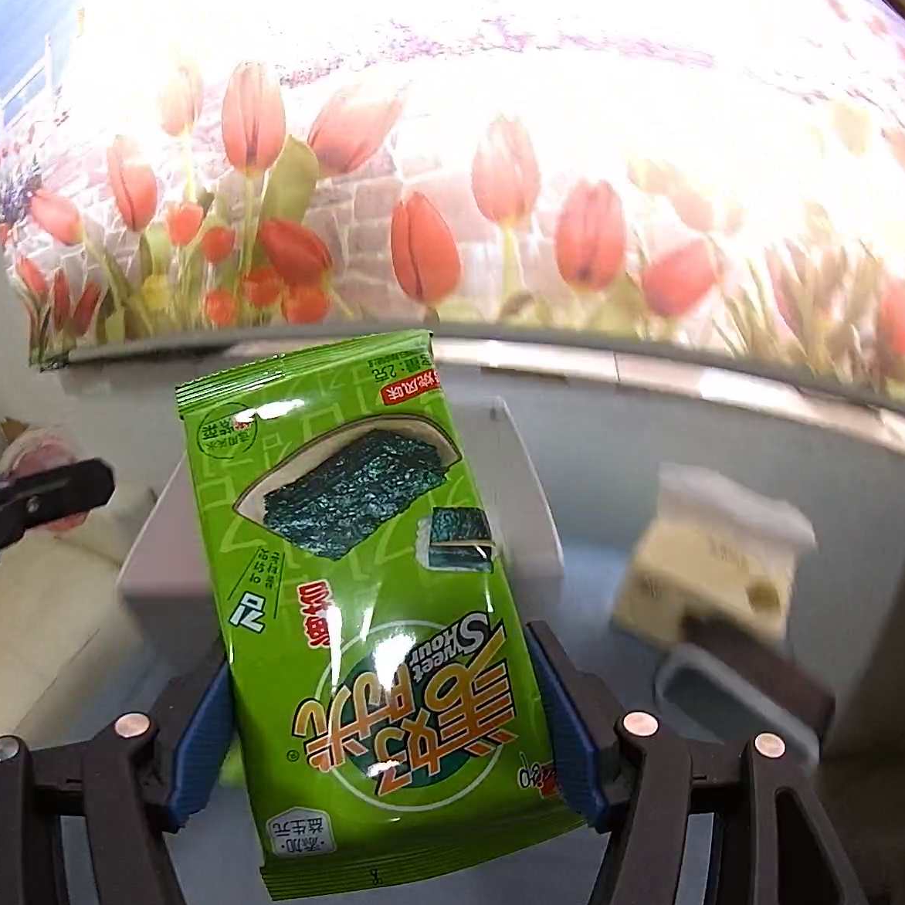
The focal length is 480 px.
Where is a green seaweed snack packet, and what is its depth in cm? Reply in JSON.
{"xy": [392, 717], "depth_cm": 9.3}
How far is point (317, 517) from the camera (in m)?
0.111
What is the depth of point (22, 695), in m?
0.606
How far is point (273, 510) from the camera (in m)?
0.113
